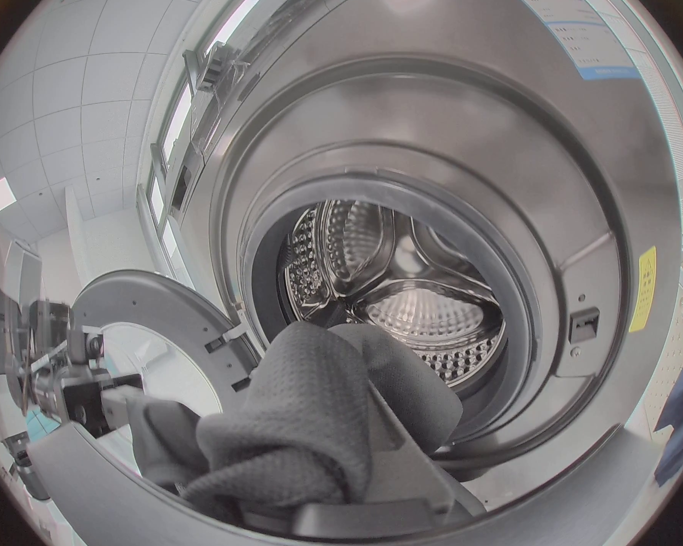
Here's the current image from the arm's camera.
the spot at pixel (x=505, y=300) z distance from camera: 0.098 m
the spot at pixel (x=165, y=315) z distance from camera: 0.234 m
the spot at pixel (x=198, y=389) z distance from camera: 0.242 m
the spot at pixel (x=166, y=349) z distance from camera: 0.231 m
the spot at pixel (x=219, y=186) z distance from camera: 0.195 m
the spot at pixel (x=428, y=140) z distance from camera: 0.093 m
